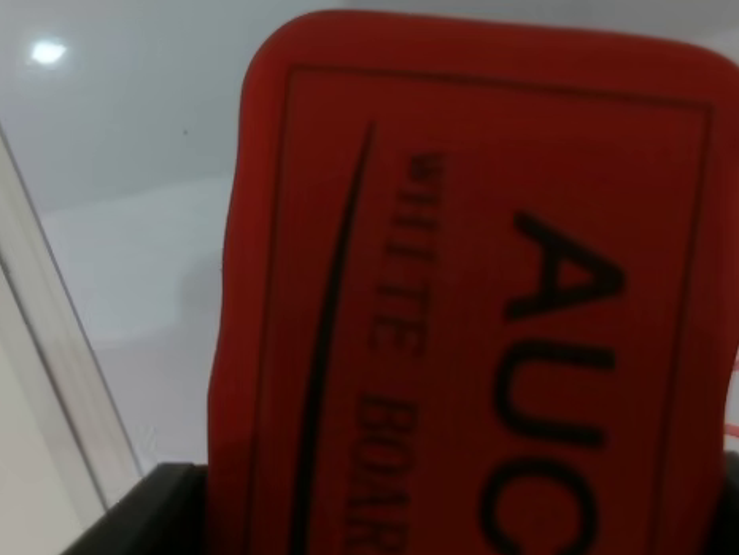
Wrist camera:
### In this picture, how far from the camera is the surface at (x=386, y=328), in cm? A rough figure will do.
9

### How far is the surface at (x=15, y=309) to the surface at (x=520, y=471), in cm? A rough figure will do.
12

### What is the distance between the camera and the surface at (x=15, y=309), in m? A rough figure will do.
0.18

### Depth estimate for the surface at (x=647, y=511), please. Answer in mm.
92

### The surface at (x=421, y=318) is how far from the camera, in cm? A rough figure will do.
9

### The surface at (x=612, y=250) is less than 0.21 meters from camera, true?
yes

